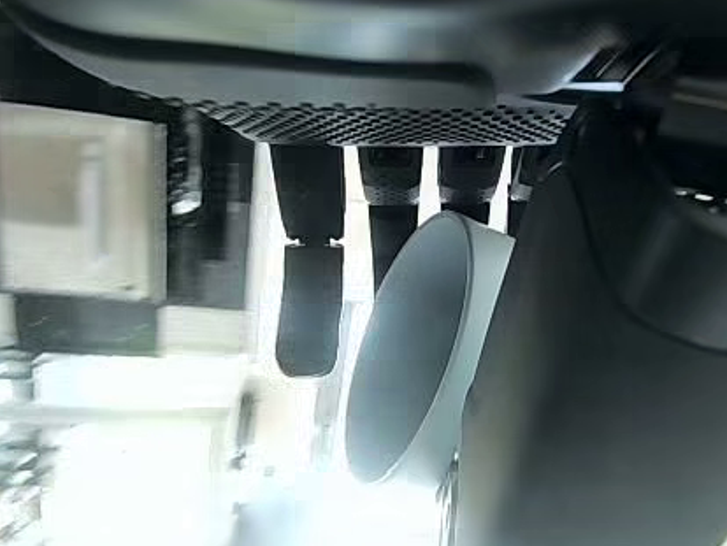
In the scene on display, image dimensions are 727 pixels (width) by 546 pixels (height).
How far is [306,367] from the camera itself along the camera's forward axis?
159 millimetres

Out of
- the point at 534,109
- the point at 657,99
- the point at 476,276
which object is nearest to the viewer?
the point at 657,99

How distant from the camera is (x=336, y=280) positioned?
16.2 cm

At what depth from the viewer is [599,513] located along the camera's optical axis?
0.220 ft

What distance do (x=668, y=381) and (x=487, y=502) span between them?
0.111 feet

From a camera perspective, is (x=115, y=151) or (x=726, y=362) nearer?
(x=726, y=362)

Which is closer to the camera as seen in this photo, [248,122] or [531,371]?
[531,371]

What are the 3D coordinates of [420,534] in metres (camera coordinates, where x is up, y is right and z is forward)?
(-0.053, 0.012, 0.111)

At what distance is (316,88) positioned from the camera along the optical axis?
0.209 feet

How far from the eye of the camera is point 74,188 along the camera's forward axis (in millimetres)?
863

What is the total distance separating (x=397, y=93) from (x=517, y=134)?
50mm

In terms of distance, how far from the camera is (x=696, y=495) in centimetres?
6.2

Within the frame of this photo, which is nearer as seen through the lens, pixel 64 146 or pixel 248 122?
pixel 248 122

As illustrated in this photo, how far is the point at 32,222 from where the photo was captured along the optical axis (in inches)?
34.74

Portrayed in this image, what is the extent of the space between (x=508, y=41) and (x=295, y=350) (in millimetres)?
121

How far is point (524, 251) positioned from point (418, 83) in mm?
25

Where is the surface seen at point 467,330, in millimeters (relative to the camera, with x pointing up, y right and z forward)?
(-12, 21, 108)

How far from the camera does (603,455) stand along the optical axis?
0.204 feet

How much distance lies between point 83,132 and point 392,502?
0.876 m

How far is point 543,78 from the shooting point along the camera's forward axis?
0.188 ft

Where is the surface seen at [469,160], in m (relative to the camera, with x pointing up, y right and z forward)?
(0.032, 0.030, 0.148)

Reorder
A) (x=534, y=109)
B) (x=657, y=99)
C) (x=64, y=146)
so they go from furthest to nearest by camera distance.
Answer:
(x=64, y=146)
(x=534, y=109)
(x=657, y=99)

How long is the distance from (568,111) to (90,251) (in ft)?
3.087
